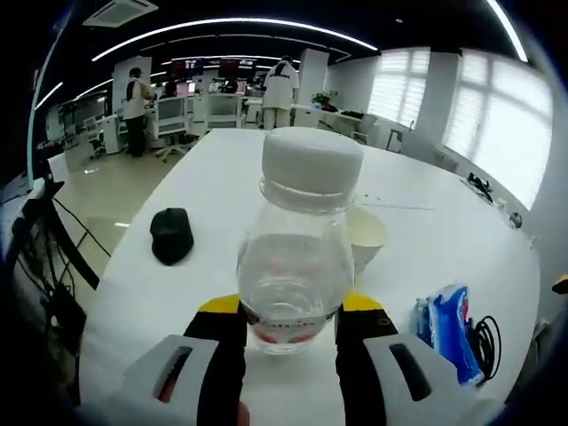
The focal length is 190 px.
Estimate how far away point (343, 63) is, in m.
4.834
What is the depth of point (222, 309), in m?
0.084
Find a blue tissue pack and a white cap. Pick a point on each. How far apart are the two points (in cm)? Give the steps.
Blue tissue pack: at (430, 319), depth ≈ 13.6 cm
White cap: at (311, 164), depth ≈ 5.0 cm
Difference across the image ≈ 19.8 cm
Depth difference = 13.6 - 5.0 = 8.6 cm
Straight-line distance = √(difference across the image² + depth difference²) = √(19.8² + 8.6²) = 21.6 cm
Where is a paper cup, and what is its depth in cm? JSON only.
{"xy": [366, 230], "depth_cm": 19.2}
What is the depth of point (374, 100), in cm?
369.3
